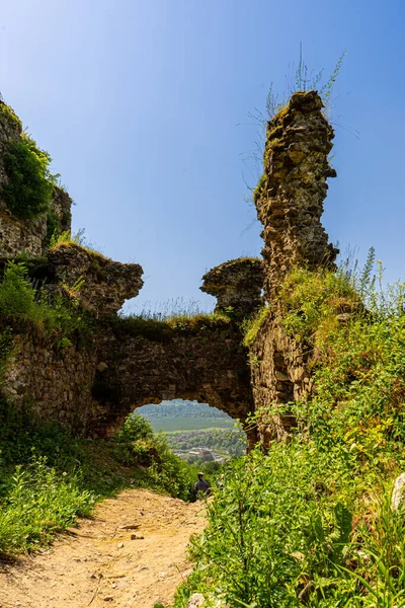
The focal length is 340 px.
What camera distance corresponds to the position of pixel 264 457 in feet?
7.70

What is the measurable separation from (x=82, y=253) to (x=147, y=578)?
924 centimetres

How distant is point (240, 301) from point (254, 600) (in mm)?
10228

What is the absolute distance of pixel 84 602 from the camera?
2559mm

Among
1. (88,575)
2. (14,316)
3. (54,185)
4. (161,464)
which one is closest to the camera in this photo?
(88,575)

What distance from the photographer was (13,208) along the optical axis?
1305 cm

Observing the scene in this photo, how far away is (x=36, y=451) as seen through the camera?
5.95 metres

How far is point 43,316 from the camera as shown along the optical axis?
7.25 metres

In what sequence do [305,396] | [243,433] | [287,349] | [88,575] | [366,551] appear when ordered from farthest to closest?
1. [287,349]
2. [305,396]
3. [88,575]
4. [243,433]
5. [366,551]

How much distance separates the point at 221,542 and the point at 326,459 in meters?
0.78

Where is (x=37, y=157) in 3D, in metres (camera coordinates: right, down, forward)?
(-6.76, -6.01, 14.13)

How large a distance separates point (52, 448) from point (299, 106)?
8.00 m

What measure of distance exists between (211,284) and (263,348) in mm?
4610

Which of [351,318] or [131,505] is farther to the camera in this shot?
[131,505]

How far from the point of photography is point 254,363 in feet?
27.8

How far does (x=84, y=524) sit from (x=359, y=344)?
407cm

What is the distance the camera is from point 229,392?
10.5 m

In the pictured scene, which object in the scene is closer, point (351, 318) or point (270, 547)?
point (270, 547)

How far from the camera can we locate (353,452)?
2.15 m

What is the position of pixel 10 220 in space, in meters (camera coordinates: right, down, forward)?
(-7.27, -3.16, 13.03)

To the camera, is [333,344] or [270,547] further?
[333,344]

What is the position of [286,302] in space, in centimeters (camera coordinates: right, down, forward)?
(132, -2, 542)

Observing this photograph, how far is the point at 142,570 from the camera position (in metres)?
3.11
